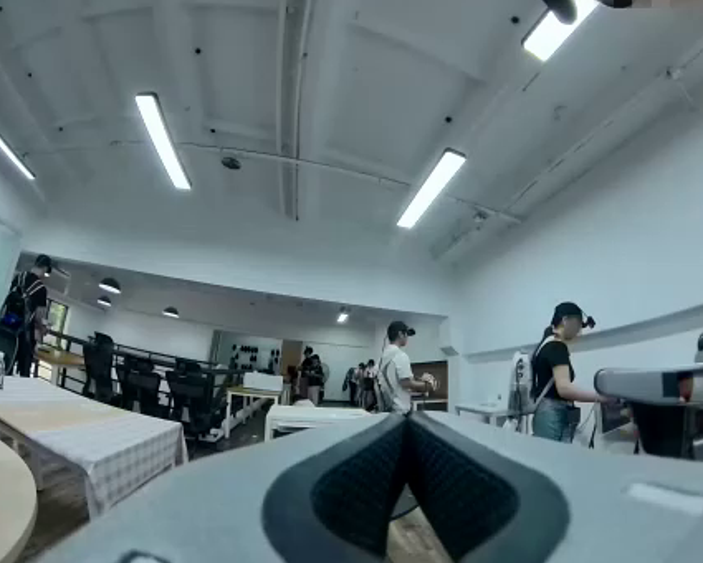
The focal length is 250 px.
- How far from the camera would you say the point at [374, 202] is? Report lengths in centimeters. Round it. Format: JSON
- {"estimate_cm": 353}
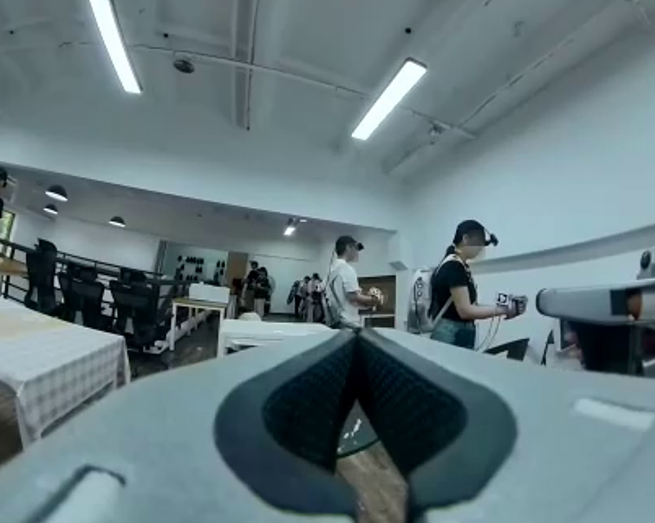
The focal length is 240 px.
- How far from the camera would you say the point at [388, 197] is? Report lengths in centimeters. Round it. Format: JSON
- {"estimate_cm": 400}
